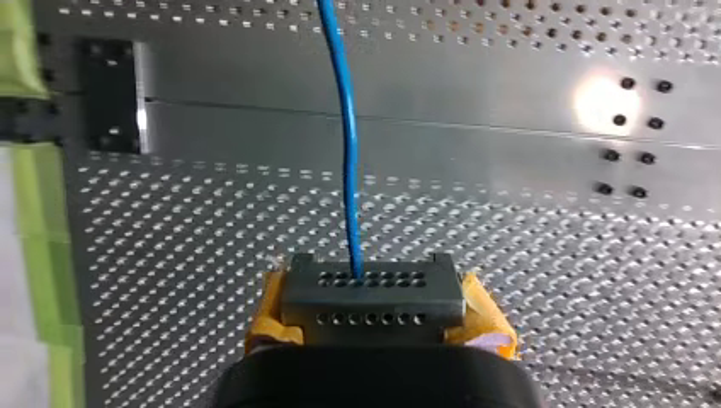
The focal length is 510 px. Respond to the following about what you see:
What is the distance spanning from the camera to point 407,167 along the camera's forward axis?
0.462 m

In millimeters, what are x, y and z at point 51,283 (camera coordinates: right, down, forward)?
(-319, 66, 527)

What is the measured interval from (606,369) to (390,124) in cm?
32.2

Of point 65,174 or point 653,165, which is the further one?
point 65,174

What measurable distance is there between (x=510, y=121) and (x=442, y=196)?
0.286 ft

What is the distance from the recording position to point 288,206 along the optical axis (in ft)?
1.582

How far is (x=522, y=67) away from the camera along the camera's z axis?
1.408 feet

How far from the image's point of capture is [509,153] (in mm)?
451

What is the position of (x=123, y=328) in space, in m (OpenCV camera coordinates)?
(-0.250, 0.116, 0.537)

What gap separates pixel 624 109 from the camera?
433mm

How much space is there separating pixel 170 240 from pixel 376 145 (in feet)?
0.731

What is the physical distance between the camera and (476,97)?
1.441 feet

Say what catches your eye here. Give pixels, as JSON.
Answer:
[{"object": "cable", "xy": [349, 128]}]

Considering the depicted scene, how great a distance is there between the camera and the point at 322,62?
0.440 meters

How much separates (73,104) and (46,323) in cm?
23.9

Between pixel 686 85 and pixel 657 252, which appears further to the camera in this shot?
pixel 657 252

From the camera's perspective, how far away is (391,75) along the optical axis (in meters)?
0.439
